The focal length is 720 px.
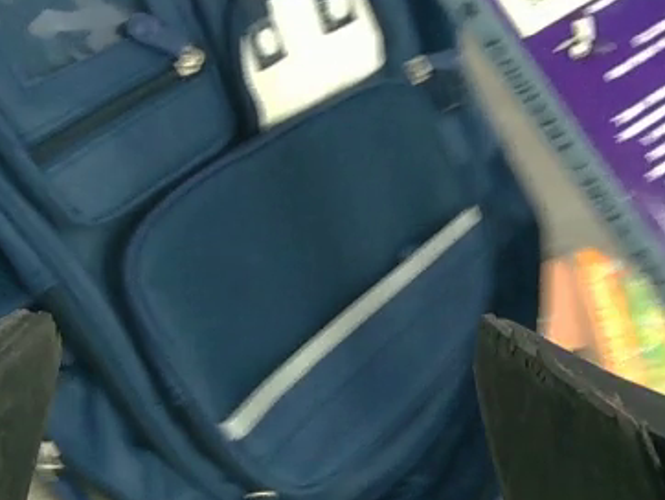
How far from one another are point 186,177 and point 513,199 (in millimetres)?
234

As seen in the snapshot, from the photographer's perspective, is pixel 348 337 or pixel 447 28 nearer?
pixel 348 337

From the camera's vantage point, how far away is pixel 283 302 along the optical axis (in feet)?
1.150

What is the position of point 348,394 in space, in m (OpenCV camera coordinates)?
(0.007, 0.071, 0.360)

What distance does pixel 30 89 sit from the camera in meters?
0.281

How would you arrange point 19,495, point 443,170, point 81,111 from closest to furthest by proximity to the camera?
point 19,495 → point 81,111 → point 443,170

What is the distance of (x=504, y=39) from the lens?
23.8 cm

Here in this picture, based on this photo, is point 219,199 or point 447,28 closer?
point 219,199

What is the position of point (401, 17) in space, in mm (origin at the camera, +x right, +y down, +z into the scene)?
(42, -145, 453)

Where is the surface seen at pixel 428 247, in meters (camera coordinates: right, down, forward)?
(0.055, -0.002, 0.419)

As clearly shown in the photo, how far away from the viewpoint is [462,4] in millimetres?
245

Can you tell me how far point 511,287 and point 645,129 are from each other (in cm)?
24.2

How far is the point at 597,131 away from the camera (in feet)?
0.763

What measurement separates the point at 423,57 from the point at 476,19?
22.7 centimetres

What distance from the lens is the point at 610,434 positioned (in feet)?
0.305

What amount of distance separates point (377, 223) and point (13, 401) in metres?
0.297

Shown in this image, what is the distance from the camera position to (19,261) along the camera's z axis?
0.281 metres

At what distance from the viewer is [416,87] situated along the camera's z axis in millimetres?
453

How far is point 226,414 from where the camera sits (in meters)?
0.312

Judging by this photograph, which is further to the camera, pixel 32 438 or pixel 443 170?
pixel 443 170

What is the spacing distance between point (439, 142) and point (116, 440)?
26.2cm

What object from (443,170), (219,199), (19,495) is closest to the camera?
(19,495)

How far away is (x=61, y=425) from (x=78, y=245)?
0.075 m
